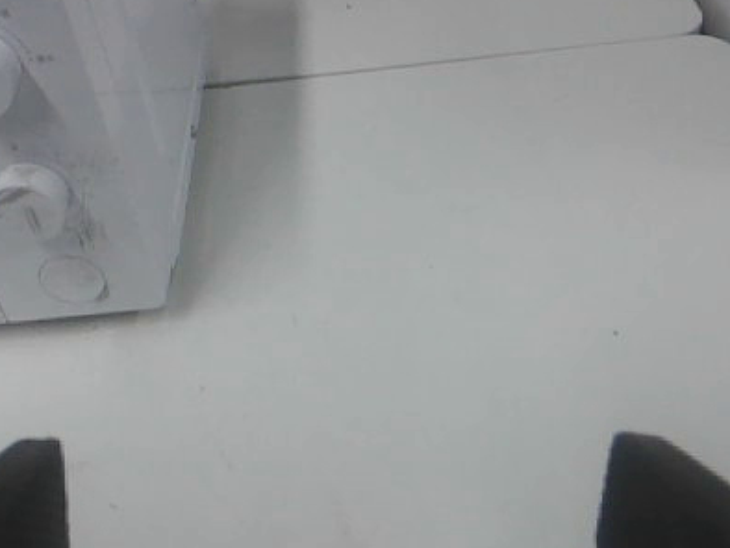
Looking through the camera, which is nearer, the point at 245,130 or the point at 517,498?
the point at 517,498

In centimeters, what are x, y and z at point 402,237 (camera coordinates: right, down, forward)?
(2.4, -2.3, 57.8)

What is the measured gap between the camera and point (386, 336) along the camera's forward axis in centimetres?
52.1

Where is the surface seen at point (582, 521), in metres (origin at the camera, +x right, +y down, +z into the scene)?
(0.100, 0.114, 0.433)

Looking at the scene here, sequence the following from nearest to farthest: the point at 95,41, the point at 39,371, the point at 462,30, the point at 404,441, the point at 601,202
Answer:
the point at 95,41 → the point at 404,441 → the point at 39,371 → the point at 601,202 → the point at 462,30

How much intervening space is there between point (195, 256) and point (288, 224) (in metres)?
0.063

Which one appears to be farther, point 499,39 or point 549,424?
point 499,39

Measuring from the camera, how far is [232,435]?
48.0cm

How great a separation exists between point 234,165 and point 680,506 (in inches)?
22.34

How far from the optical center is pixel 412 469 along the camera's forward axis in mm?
458

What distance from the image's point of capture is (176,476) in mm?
466

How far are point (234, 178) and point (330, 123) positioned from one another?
8.7 cm

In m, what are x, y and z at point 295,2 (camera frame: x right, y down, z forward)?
(-0.060, -0.232, 0.789)

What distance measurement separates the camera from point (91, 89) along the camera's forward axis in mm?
421

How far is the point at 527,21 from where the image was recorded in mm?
738

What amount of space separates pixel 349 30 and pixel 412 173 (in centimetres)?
18.6

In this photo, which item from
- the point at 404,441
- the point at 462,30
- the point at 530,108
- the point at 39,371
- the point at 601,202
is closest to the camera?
the point at 404,441

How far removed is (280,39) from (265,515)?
431 mm

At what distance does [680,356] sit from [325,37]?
39.5 cm

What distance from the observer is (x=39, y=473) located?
0.106 m

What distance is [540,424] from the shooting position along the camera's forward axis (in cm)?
47.2

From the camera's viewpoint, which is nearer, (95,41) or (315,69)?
(95,41)

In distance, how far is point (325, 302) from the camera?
0.543 meters
